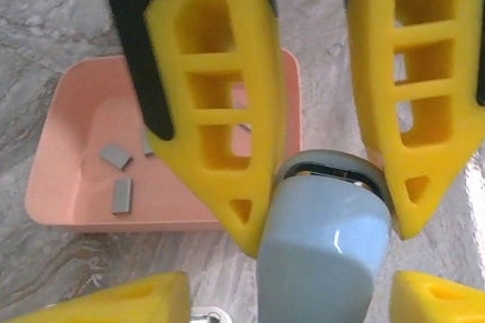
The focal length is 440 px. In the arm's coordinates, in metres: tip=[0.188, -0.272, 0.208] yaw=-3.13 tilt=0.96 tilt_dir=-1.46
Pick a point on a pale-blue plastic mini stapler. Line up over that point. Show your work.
Pale-blue plastic mini stapler: at (317, 299)
Going straight down, the gripper lands at: (290, 296)
Error right in the picture ≈ 0.006 m
Error up in the picture ≈ -0.002 m
Picture right, in the arm's axes = (cos(yaw), sin(yaw)) = (cos(-3.13), sin(-3.13)) = (-1.000, -0.012)
Picture up, in the arm's axes = (-sin(yaw), cos(yaw)) = (0.012, -1.000)
Move = error right · picture right + error up · picture up = 0.006 · (-1.000, -0.012) + (-0.002) · (0.012, -1.000) = (-0.006, 0.002) m
Target = tip + move = (0.188, -0.272) + (-0.006, 0.002) = (0.182, -0.270) m
Length of the move = √((-0.006)² + 0.002²) = 0.006 m
Already lined up (within 0.02 m)? 0.006 < 0.02, so yes
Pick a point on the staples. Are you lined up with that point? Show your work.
Staples: at (115, 157)
Going straight down, the gripper lands at: (290, 296)
Error right in the picture ≈ -0.159 m
Error up in the picture ≈ 0.130 m
Picture right, in the arm's axes = (cos(yaw), sin(yaw)) = (cos(-3.13), sin(-3.13)) = (-1.000, -0.012)
Picture up, in the arm's axes = (-sin(yaw), cos(yaw)) = (0.012, -1.000)
Move = error right · picture right + error up · picture up = -0.159 · (-1.000, -0.012) + 0.130 · (0.012, -1.000) = (0.161, -0.128) m
Target = tip + move = (0.188, -0.272) + (0.161, -0.128) = (0.349, -0.400) m
Length of the move = √(0.161² + (-0.128)²) = 0.206 m
Lined up (within 0.02 m)? 0.206 ≥ 0.02, so no
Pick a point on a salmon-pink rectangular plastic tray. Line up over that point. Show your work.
Salmon-pink rectangular plastic tray: at (68, 188)
Going straight down, the gripper lands at: (290, 296)
Error right in the picture ≈ -0.190 m
Error up in the picture ≈ 0.104 m
Picture right, in the arm's axes = (cos(yaw), sin(yaw)) = (cos(-3.13), sin(-3.13)) = (-1.000, -0.012)
Picture up, in the arm's axes = (-sin(yaw), cos(yaw)) = (0.012, -1.000)
Move = error right · picture right + error up · picture up = -0.190 · (-1.000, -0.012) + 0.104 · (0.012, -1.000) = (0.191, -0.102) m
Target = tip + move = (0.188, -0.272) + (0.191, -0.102) = (0.379, -0.374) m
Length of the move = √(0.191² + (-0.102)²) = 0.217 m
Already lined up (within 0.02 m)? 0.217 ≥ 0.02, so no
